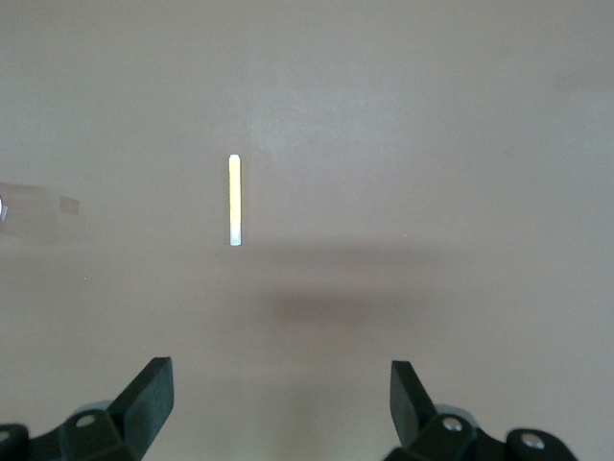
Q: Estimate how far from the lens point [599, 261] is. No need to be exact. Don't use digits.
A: twenty-two inches
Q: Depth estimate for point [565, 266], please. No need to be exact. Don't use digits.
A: twenty-two inches
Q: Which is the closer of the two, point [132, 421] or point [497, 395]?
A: point [132, 421]
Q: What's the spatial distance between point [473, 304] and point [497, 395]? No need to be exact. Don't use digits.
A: six inches
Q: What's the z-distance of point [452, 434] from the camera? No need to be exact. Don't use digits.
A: four inches
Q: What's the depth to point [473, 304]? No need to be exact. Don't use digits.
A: twenty-two inches
